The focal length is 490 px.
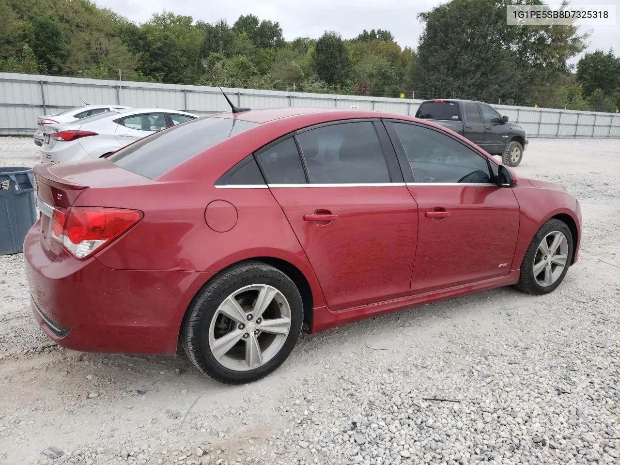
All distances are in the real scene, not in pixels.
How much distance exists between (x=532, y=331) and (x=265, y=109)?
2.62 metres

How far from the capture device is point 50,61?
4338cm

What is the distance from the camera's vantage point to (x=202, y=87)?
73.7 feet

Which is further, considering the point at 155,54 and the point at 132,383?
the point at 155,54

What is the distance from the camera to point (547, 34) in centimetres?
5091

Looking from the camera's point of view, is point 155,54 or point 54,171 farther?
point 155,54

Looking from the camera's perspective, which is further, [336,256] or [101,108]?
[101,108]

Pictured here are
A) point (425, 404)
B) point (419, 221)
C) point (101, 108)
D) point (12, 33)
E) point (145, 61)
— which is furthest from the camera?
point (145, 61)

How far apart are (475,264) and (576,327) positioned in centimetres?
93

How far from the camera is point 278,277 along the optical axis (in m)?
2.80

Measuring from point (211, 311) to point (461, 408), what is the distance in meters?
1.49

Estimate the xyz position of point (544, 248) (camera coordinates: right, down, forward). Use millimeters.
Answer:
(2066, 143, 4324)

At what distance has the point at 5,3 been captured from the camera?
45.2 meters

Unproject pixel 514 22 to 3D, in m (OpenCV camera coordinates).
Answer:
(20.26, -20.84, 48.53)

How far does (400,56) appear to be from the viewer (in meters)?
78.5

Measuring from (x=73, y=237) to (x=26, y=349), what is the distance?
1.28m

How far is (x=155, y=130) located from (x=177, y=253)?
772cm

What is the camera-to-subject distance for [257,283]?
8.95ft

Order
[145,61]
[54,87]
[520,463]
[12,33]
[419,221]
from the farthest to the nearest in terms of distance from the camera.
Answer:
[145,61], [12,33], [54,87], [419,221], [520,463]

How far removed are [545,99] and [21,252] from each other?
182 ft

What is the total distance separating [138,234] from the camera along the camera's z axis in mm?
2424

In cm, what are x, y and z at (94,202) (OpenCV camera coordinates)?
(-106, -15, 241)

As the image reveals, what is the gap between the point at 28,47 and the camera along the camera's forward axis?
41.3 m
